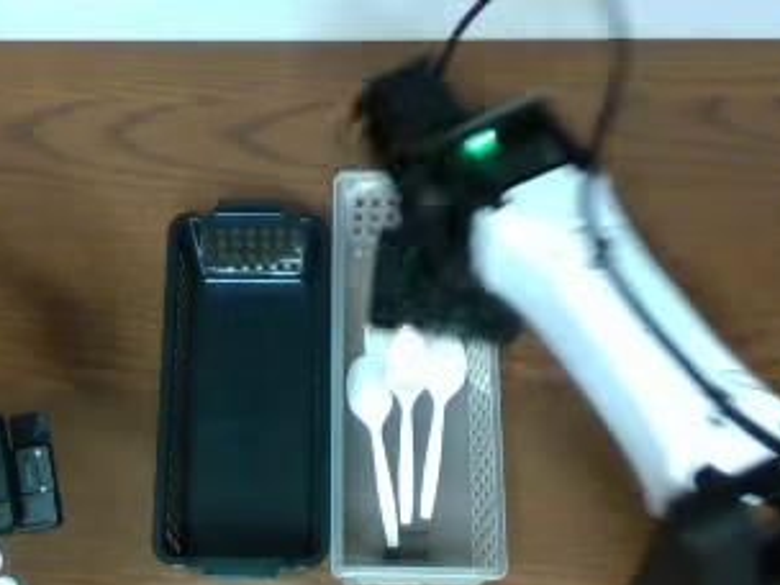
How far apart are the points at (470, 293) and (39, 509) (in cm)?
28.8
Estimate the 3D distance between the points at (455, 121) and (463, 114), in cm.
0.7
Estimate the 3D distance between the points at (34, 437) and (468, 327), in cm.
29.1
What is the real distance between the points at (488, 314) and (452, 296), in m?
0.052
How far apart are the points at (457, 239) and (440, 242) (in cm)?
2.2
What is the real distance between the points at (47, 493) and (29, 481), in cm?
1.2
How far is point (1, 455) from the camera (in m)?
0.620
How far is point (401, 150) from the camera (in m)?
0.674
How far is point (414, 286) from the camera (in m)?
0.758
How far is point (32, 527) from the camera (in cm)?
63.5
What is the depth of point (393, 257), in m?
0.768
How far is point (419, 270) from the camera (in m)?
0.726
